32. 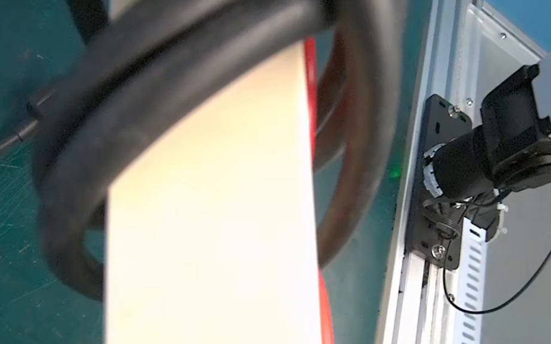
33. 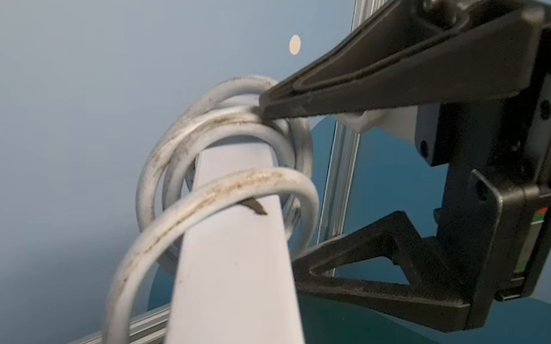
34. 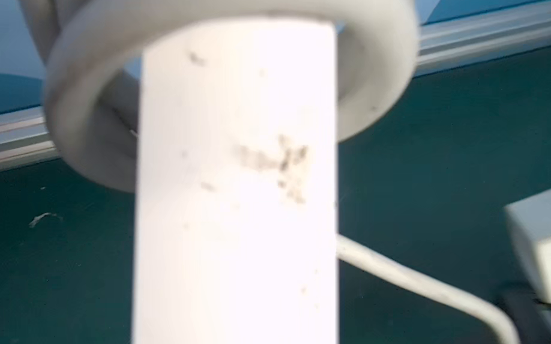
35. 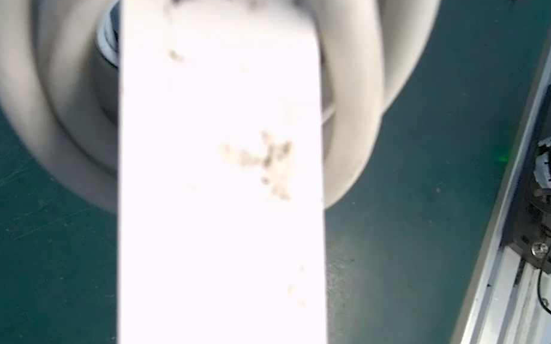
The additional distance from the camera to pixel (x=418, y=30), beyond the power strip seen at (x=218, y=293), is 2 centimetres.
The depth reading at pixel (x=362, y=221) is 35 centimetres.
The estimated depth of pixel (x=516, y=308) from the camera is 40 centimetres.
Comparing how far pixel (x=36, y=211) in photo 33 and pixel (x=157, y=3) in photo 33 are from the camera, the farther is pixel (x=157, y=3) in photo 33.
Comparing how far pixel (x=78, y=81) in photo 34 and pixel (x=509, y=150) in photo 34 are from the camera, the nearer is pixel (x=78, y=81) in photo 34.
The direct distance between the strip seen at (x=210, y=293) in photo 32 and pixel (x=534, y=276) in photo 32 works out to 56 centimetres.
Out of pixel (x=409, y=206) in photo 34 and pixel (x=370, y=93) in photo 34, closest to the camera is pixel (x=370, y=93) in photo 34.
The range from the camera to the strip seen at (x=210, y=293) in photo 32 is 5 centimetres.
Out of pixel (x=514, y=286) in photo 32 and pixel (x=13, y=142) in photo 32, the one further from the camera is pixel (x=514, y=286) in photo 32.
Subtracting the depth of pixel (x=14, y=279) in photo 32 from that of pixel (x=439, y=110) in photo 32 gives 27 centimetres.
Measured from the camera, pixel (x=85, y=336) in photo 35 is 23 centimetres away.
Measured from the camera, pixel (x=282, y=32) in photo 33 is 60 centimetres away.
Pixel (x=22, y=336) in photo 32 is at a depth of 24 centimetres.
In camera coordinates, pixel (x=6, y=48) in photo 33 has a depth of 33 centimetres.
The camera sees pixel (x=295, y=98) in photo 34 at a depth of 6 centimetres.
